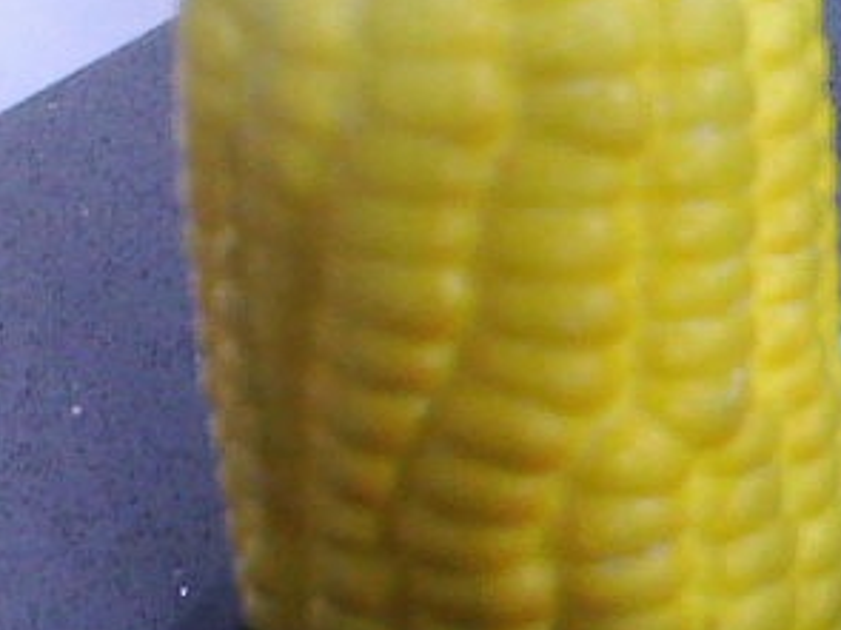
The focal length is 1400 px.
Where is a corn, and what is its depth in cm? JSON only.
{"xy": [511, 166], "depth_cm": 8.1}
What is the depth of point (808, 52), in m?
0.091
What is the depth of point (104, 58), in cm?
59.7
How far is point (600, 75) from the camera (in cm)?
8.0
